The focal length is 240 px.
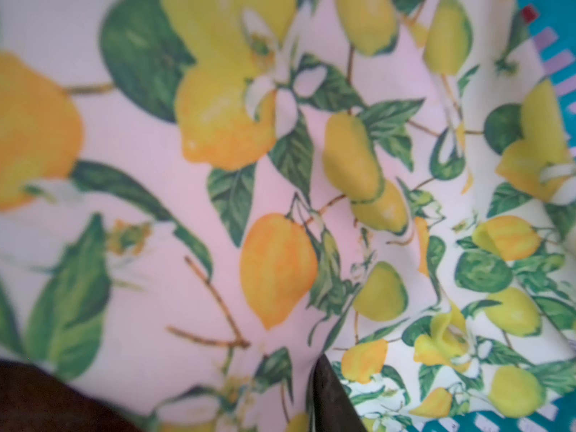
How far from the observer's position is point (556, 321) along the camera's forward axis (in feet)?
0.398

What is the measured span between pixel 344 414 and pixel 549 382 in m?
0.143

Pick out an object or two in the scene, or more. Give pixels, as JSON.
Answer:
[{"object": "lemon-print skirt", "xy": [283, 179]}]

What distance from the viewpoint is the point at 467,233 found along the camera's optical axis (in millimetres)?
115

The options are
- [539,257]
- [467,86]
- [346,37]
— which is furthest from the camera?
[539,257]

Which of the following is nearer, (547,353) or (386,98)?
(386,98)

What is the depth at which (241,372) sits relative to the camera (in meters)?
0.060

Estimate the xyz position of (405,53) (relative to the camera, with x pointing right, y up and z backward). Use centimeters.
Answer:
(3.6, 4.6, -7.6)

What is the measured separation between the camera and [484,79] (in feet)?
0.298

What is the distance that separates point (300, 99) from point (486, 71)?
0.072 metres

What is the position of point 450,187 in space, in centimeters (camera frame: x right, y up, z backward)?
(6.6, 1.1, -10.0)

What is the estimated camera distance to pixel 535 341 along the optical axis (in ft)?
0.409

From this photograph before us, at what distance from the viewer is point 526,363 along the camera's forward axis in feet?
0.418

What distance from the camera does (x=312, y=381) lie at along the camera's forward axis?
7.4cm

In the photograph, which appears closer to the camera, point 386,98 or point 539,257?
point 386,98

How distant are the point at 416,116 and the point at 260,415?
0.321 ft

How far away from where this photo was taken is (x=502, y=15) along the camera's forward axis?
0.084 m

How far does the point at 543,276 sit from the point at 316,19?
5.74 inches
